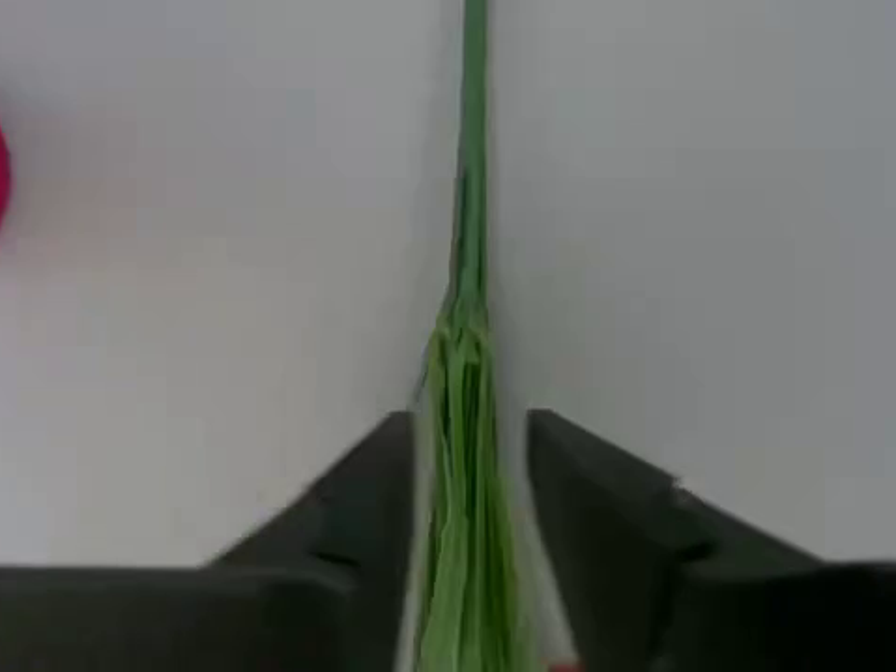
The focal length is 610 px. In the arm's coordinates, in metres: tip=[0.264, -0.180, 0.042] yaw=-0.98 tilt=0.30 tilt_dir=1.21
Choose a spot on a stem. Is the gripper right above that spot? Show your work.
Stem: at (461, 438)
Going straight down, the gripper lands at: (483, 398)
Offset right in the image: about -0.005 m
Offset up in the image: about -0.010 m
Image right, in the arm's axes = (cos(yaw), sin(yaw)) = (cos(-0.98), sin(-0.98)) = (0.557, -0.830)
Image up, in the arm's axes = (-sin(yaw), cos(yaw)) = (0.830, 0.557)
Move = offset right * image right + offset up * image up = -0.005 * (0.557, -0.830) + (-0.010) * (0.830, 0.557) = (-0.011, -0.001) m
Target = tip + move = (0.264, -0.180) + (-0.011, -0.001) = (0.253, -0.181) m
Length of the move = sqrt((-0.011)^2 + (-0.001)^2) = 0.011 m
Lined up (within 0.02 m)? 0.011 < 0.02, so yes
